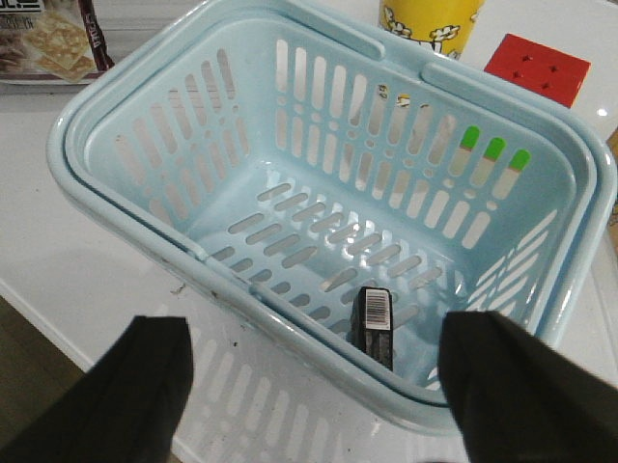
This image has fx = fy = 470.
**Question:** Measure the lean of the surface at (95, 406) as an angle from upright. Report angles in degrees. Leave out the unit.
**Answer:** 47

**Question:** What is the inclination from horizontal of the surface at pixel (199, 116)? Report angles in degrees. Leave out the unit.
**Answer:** 85

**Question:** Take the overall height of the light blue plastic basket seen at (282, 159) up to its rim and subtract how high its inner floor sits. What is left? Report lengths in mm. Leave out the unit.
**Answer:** 179

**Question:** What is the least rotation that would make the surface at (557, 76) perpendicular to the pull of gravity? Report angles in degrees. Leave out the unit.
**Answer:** 1

